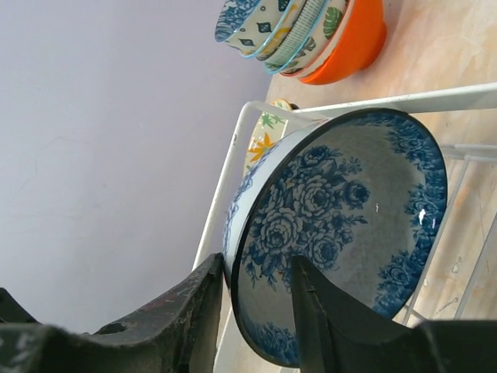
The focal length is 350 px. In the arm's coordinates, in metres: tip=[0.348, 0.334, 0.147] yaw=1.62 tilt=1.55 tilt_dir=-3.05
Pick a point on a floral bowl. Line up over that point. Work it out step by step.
Floral bowl: at (348, 195)
Where the gripper would land: (471, 314)
Gap right in the image ≈ 0.009 m (measured in the arm's xy plane; from this camera angle, the point appears left of the landing spot)
Gap up in the image ≈ 0.051 m
Image right, in the arm's axes = (cos(yaw), sin(yaw)) = (cos(1.62), sin(1.62)) = (-0.049, 0.999)
Image up, in the arm's axes = (-sin(yaw), cos(yaw)) = (-0.999, -0.049)
Move = gap right × image right + gap up × image up = 0.009 × (-0.049, 0.999) + 0.051 × (-0.999, -0.049) = (-0.051, 0.006) m
New position = tip + move = (0.348, 0.334) + (-0.051, 0.006) = (0.297, 0.340) m
Length of the move = √((-0.051)² + 0.006²) = 0.051 m
Lined up already (within 0.02 m)? 0.051 ≥ 0.02, so no
